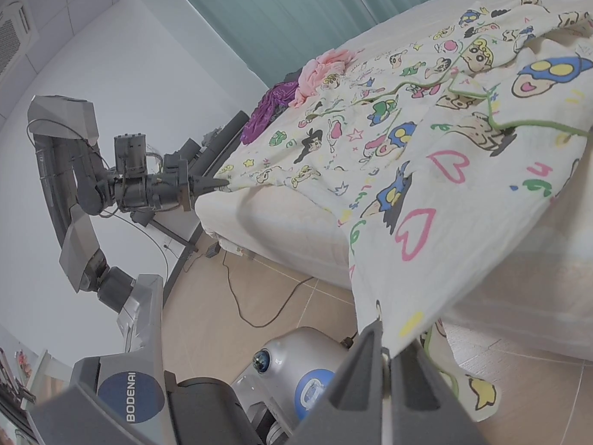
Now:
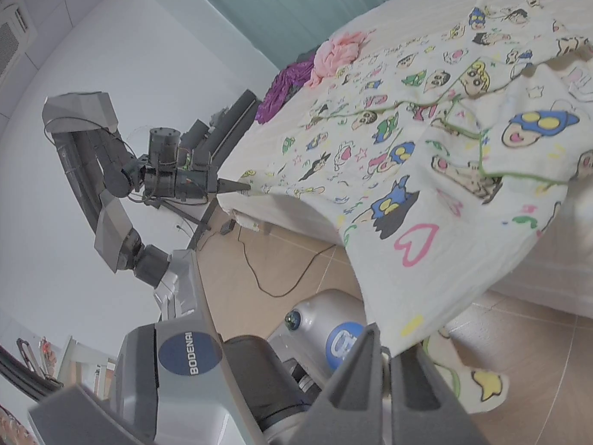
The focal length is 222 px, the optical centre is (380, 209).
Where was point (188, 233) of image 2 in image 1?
[175, 253]
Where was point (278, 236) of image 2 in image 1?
[262, 262]
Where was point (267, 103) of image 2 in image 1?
[252, 123]
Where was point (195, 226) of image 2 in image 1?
[183, 247]
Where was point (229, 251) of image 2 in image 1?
[213, 275]
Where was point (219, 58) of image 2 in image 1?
[213, 78]
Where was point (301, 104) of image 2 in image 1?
[286, 122]
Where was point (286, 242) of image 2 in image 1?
[269, 269]
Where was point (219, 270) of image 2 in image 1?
[201, 294]
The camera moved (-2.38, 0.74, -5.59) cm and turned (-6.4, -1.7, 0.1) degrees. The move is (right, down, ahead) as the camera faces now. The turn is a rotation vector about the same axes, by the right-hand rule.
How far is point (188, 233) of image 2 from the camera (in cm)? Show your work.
Same point in image 1: (175, 253)
Lens distortion: too large to triangulate
Estimated depth ≈ 217.0 cm
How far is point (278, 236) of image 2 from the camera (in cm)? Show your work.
Same point in image 1: (262, 262)
Lens distortion: too large to triangulate
Estimated depth ≈ 122.5 cm
